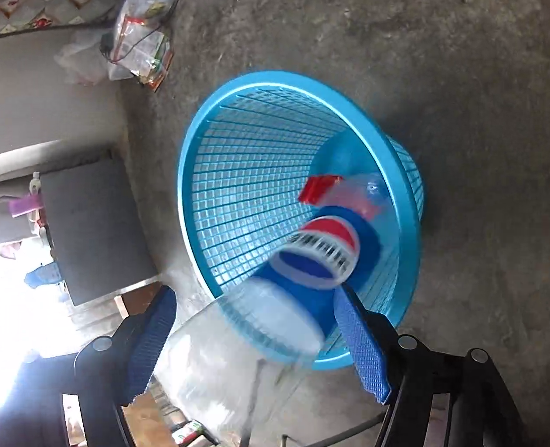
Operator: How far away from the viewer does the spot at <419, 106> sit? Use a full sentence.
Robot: In this image, the depth of the spot at <419, 106> is roughly 0.264 metres.
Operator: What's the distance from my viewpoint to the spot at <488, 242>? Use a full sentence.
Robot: From where the picture was taken, the spot at <488, 242> is about 0.246 metres away.
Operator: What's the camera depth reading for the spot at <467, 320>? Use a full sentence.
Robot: The depth at the spot at <467, 320> is 0.279 metres.
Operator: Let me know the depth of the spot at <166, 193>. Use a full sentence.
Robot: Measured from the camera, the spot at <166, 193> is 0.761 metres away.
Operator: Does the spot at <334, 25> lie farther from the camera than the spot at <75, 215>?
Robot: Nope
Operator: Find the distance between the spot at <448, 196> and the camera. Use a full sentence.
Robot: In camera coordinates, the spot at <448, 196> has a depth of 0.271 metres.
